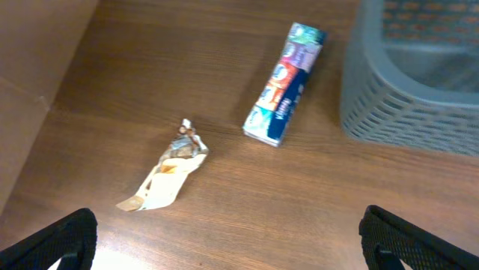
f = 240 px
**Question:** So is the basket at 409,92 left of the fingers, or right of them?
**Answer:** Right, that's it.

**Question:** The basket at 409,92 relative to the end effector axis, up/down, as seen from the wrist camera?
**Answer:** Around 0.4 in up, I think.

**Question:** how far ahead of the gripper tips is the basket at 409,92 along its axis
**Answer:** About 5.6 in along the axis.

